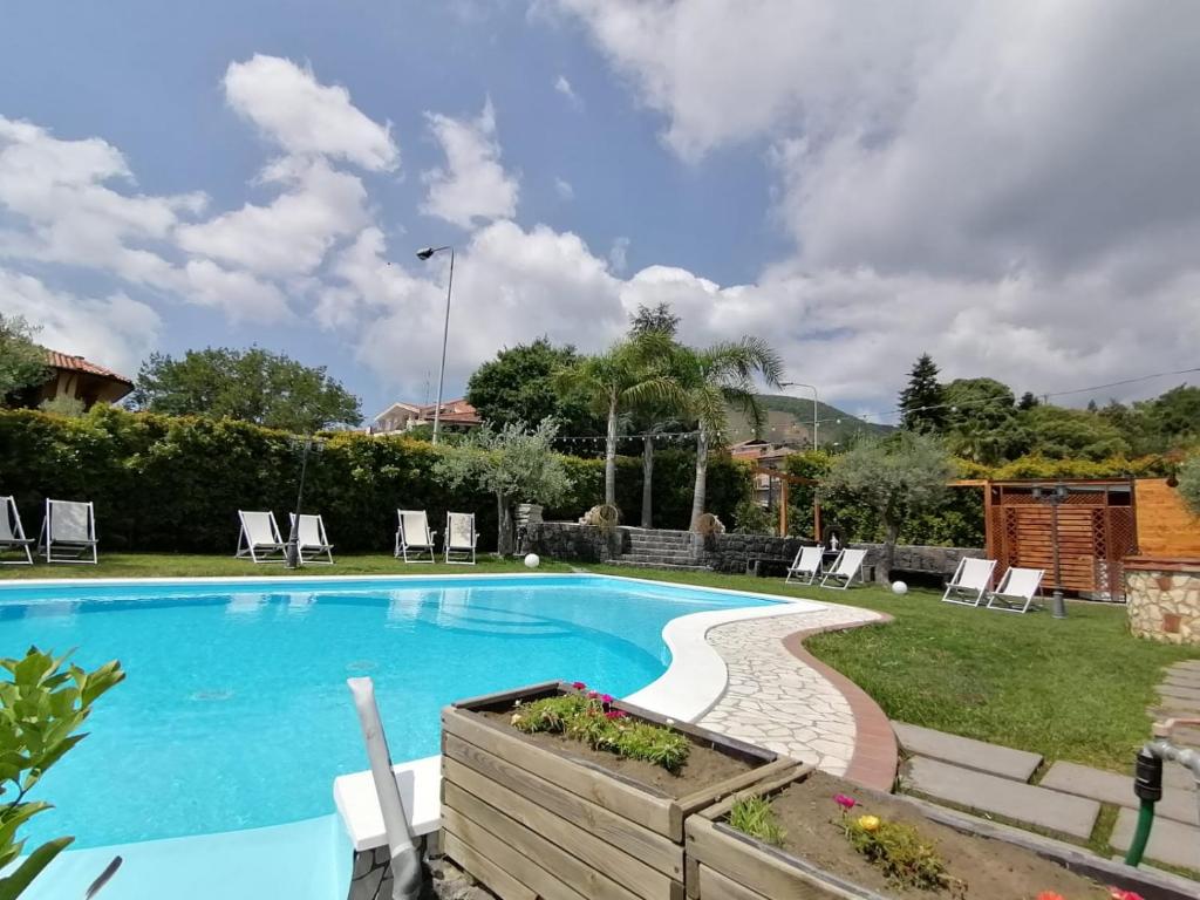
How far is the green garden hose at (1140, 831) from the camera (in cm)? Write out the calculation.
Edges: (1150, 802), (1131, 866)
Real size ≈ 16.3 cm
Apparent size = √((1150 − 1131)² + (866 − 802)²) = 67 px
Focal length ≈ 650 px
Distance = focal length × real size / apparent size = 650 × 16.3 / 67 = 158.1 cm
